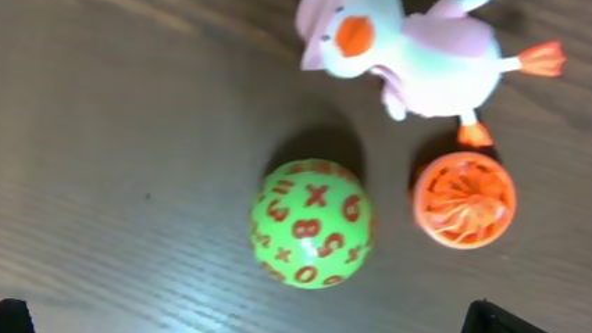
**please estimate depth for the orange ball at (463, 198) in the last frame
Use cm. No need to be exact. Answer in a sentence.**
The orange ball at (463, 198) in the last frame sits 24 centimeters from the camera.

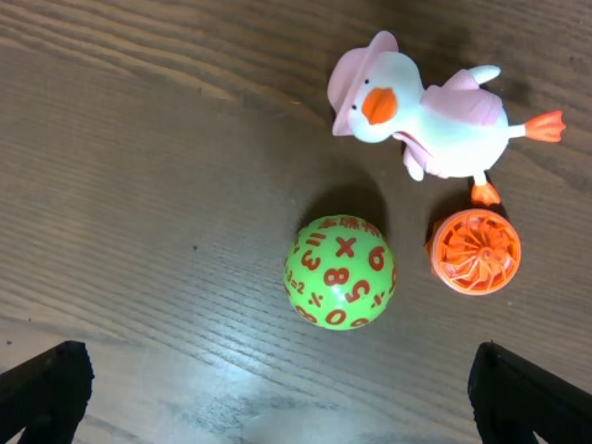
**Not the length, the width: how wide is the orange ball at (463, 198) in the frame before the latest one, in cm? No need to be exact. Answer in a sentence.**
Side to side, the width of the orange ball at (463, 198) in the frame before the latest one is about 5 centimeters.

